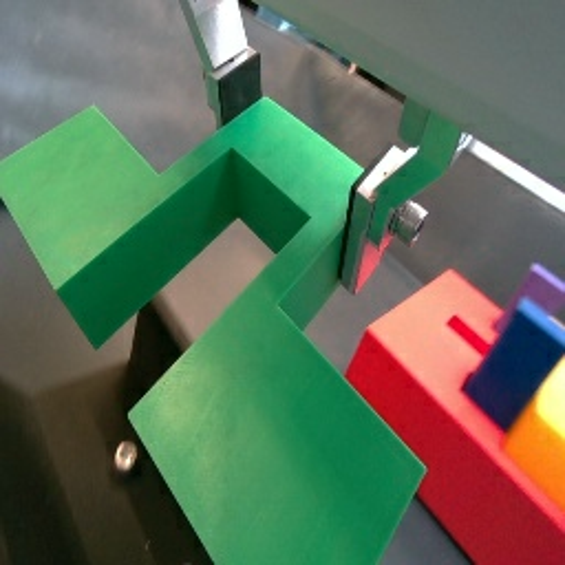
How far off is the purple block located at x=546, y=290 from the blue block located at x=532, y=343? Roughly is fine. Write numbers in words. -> five inches
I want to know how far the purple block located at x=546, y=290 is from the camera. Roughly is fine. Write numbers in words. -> twelve inches
